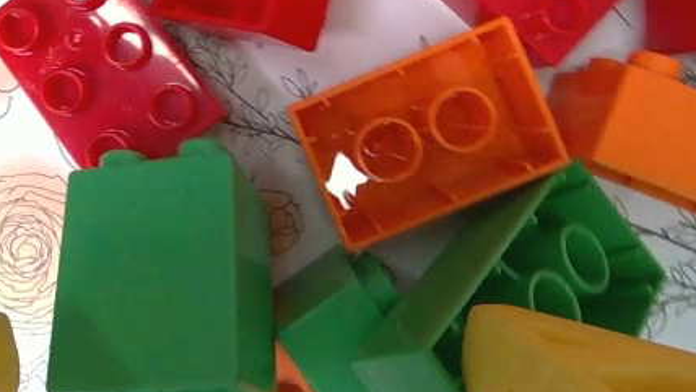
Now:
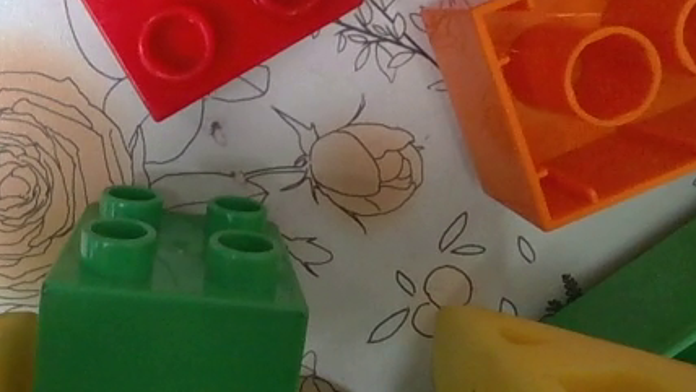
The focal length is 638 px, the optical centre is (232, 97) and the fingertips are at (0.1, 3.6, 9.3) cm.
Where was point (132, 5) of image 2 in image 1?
[81, 133]
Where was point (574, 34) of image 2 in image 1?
[362, 123]
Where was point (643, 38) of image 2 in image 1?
[407, 124]
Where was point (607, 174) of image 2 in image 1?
[393, 214]
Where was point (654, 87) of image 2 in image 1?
[418, 156]
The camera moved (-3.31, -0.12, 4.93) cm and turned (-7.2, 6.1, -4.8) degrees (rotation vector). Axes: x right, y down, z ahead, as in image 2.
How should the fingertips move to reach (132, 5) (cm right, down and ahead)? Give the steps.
Match in image 1: (81, 133)
Lens distortion: small
Corrected for the turn = (81, 133) rotated by (7.2, -6.1, 4.8) degrees = (8, 36)
Parallax in x = 8 - 132 = -124 px
Pixels from centre = 8 - 232 = -224 px
Depth = (focal length * move right - pixels from centre * move ahead) / parallax = (638 * (-3.31) - (-224) * 4.93) / (-124) = (-2111.78 - (-1104.32)) / (-124) = -1007.46 / (-124) = 8.1 cm
Right of the camera = (x - centre x) * depth / focal length = (132 - 232) * 8.1 / 638 = -1.3 cm
Down from the camera = (y - centre y) * depth / focal length = (5 - 97) * 8.1 / 638 = -1.2 cm
From the fingertips = (right, down, depth) - fingertips = (-1.3, -1.2, 8.1) - (0.1, 3.6, 9.3) = (-1.4, -4.8, -1.2) cm
Between the fingers? no
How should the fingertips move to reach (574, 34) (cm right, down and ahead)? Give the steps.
Match in image 1: (362, 123)
Lens distortion: small
Corrected for the turn = (362, 123) rotated by (7.2, -6.1, 4.8) degrees = (293, 51)
Parallax in x = 293 - 574 = -281 px
Pixels from centre = 293 - 232 = 61 px
Depth = (focal length * move right - pixels from centre * move ahead) / parallax = (638 * (-3.31) - 61 * 4.93) / (-281) = (-2111.78 - 300.73) / (-281) = -2412.51 / (-281) = 8.6 cm
Right of the camera = (x - centre x) * depth / focal length = (574 - 232) * 8.6 / 638 = 4.6 cm
Down from the camera = (y - centre y) * depth / focal length = (34 - 97) * 8.6 / 638 = -0.8 cm
From the fingertips = (right, down, depth) - fingertips = (4.6, -0.8, 8.6) - (0.1, 3.6, 9.3) = (4.5, -4.4, -0.7) cm
Between the fingers? no
